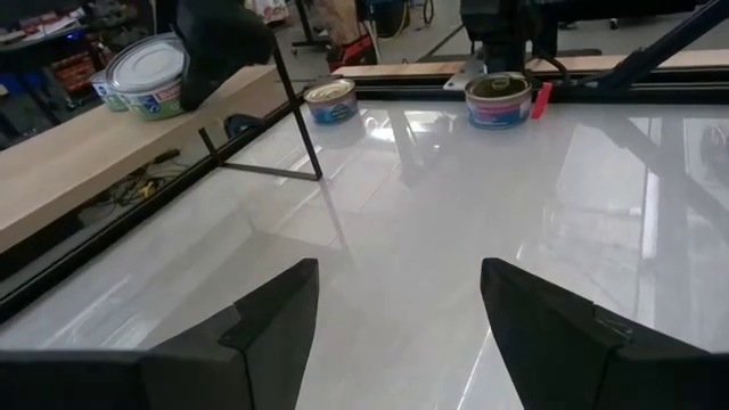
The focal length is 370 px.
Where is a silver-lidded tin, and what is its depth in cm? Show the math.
Pixel: (509, 108)
Edges: (467, 104), (531, 97)
Span in pixels = sqrt((531 - 467)^2 + (104 - 97)^2) = 64 px
Physical span ≈ 7.7 cm
Distance = focal length * physical span / span in pixels = 370 * 7.7 / 64 = 44.5 cm
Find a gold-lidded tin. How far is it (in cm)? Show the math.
Pixel: (330, 98)
Edges: (310, 109), (355, 95)
Span in pixels = sqrt((355 - 310)^2 + (109 - 95)^2) = 47 px
Physical span ≈ 7.6 cm
Distance = focal length * physical span / span in pixels = 370 * 7.6 / 47 = 59.8 cm
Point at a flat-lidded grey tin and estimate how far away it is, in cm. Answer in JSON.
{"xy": [145, 68], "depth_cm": 31.8}
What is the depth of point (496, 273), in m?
0.095
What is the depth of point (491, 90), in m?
0.503
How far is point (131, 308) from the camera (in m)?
0.363
